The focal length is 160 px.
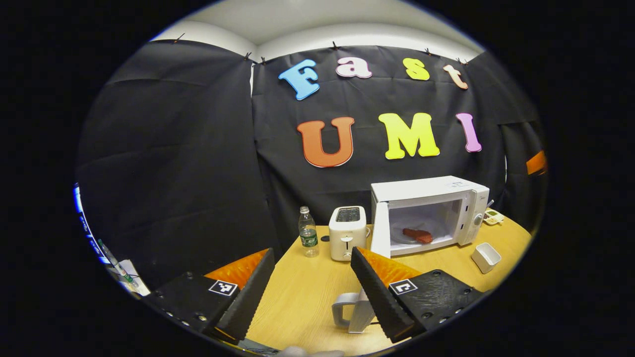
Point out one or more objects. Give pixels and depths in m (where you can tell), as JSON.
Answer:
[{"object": "handle", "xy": [347, 311]}, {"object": "door", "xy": [381, 237], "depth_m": 0.239}, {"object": "toaster", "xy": [347, 233], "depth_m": 0.436}, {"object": "food", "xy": [417, 235], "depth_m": 0.438}, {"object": "water bottle", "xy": [308, 238]}, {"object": "microwave", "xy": [429, 214], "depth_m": 0.556}]

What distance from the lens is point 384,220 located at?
294mm

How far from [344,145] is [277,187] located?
0.45 m

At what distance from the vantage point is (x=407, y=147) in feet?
2.47

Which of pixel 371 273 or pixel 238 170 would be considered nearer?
pixel 371 273

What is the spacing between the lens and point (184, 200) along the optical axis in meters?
0.51

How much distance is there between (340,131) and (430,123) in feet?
1.84

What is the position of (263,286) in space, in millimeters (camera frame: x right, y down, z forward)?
(-42, 95, 94)

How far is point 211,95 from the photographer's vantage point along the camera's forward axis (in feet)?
1.88

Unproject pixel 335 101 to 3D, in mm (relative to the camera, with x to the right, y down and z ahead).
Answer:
(104, -499, 784)

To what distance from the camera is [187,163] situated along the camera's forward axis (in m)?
0.52

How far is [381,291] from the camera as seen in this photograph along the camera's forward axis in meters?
0.07

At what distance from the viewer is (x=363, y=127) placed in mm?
779

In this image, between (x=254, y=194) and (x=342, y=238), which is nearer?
(x=342, y=238)

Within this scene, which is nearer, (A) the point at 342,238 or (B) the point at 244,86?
(A) the point at 342,238

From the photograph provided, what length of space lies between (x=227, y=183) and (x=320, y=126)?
58.4 cm

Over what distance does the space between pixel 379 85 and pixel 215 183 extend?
107.1cm

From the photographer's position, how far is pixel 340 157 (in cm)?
81.0
